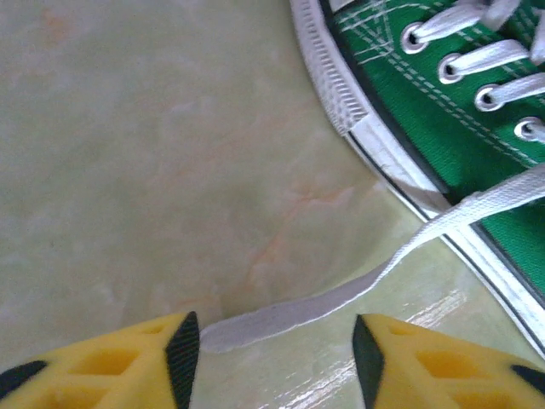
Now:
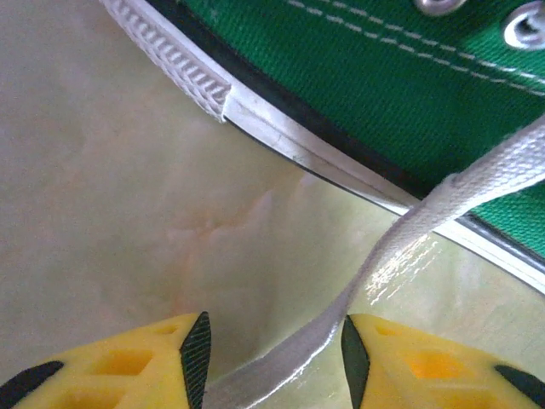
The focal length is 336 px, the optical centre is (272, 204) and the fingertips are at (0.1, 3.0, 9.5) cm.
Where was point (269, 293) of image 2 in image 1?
[334, 251]
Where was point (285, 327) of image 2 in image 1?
[339, 278]
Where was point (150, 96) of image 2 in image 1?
[302, 107]
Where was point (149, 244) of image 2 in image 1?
[270, 194]
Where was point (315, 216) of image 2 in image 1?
[376, 210]
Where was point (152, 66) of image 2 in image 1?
[312, 92]
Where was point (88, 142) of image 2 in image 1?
[257, 121]
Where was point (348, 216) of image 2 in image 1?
[396, 216]
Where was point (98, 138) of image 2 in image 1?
[263, 121]
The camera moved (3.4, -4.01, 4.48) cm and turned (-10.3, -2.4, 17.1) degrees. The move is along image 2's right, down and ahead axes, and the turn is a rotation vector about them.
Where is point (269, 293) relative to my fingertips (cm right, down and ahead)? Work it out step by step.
Same point in image 1: (334, 251)
Lens distortion: small
With the camera's turn undone = (334, 251) rotated by (10.3, 2.4, -17.1) degrees = (350, 169)
Shift in y = 169 - 293 = -124 px
Pixels from centre = 169 - 204 = -35 px
Depth = (focal length · move down - pixels from centre · move ahead) / shift = (336 · (-4.01) - (-35) · 4.48) / (-124) = (-1347.36 - (-156.8)) / (-124) = -1190.56 / (-124) = 9.6 cm
Right of the camera = (x - centre x) · depth / focal length = (269 - 272) · 9.6 / 336 = -0.1 cm
Down from the camera = (y - centre y) · depth / focal length = (293 - 204) · 9.6 / 336 = 2.5 cm
From the fingertips = (right, down, depth) - fingertips = (-0.1, 2.5, 9.6) - (0.1, 3.0, 9.5) = (-0.2, -0.5, 0.1) cm
Between the fingers? yes
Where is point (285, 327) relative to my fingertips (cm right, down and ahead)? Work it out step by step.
Same point in image 1: (339, 278)
Lens distortion: small
With the camera's turn undone = (339, 278) rotated by (10.3, 2.4, -17.1) degrees = (362, 193)
Shift in y = 193 - 327 = -134 px
Pixels from centre = 193 - 204 = -11 px
Depth = (focal length · move down - pixels from centre · move ahead) / shift = (336 · (-4.01) - (-11) · 4.48) / (-134) = (-1347.36 - (-49.28)) / (-134) = -1298.08 / (-134) = 9.7 cm
Right of the camera = (x - centre x) · depth / focal length = (285 - 272) · 9.7 / 336 = 0.4 cm
Down from the camera = (y - centre y) · depth / focal length = (327 - 204) · 9.7 / 336 = 3.6 cm
From the fingertips = (right, down, depth) - fingertips = (0.4, 3.6, 9.7) - (0.1, 3.0, 9.5) = (0.3, 0.6, 0.2) cm
Between the fingers? yes
